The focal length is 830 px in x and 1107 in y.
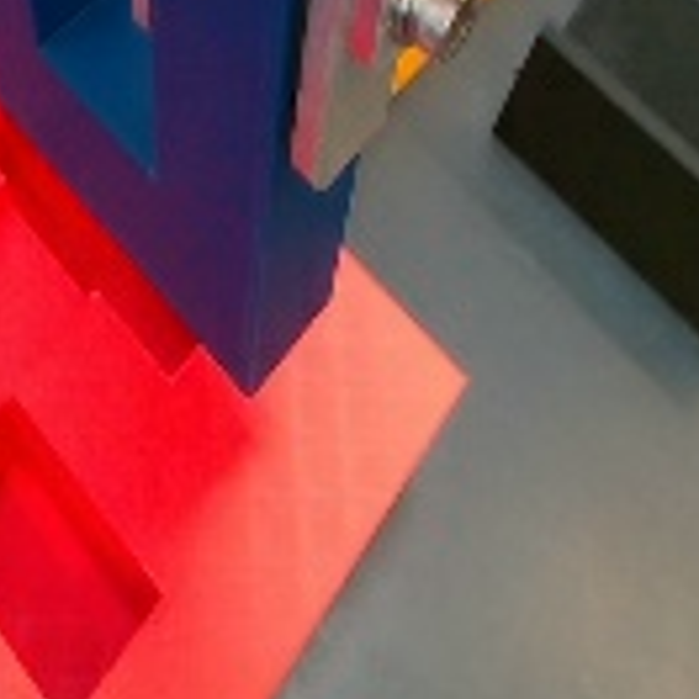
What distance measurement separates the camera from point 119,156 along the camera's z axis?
0.581ft

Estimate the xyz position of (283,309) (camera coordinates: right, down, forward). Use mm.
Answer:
(-15, -7, 181)

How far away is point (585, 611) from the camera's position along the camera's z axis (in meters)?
0.307

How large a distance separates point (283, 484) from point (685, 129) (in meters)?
0.244

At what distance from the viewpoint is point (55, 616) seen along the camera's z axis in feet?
0.822

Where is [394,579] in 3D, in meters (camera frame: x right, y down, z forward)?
(0.013, 0.057, 0.293)

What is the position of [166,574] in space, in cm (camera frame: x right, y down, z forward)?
(-4.8, 4.4, 21.9)

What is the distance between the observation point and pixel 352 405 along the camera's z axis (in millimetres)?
249

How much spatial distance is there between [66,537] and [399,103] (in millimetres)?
199

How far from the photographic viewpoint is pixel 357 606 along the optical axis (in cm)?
28.6

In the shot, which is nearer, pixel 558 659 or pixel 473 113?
pixel 558 659

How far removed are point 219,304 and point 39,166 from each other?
0.155 m

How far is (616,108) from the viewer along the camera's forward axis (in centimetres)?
32.7

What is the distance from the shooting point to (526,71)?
34.2 cm

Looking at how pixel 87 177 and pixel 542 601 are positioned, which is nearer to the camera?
pixel 87 177

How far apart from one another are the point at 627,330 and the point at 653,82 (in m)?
0.093

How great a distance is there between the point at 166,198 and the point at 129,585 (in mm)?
105

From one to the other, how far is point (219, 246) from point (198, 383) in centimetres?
7.9

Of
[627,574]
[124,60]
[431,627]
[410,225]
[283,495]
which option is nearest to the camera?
[124,60]

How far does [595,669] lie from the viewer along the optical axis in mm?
301

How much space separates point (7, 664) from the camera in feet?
0.660

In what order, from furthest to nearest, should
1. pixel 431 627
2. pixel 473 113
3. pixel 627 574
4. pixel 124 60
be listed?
pixel 473 113 > pixel 627 574 > pixel 431 627 > pixel 124 60
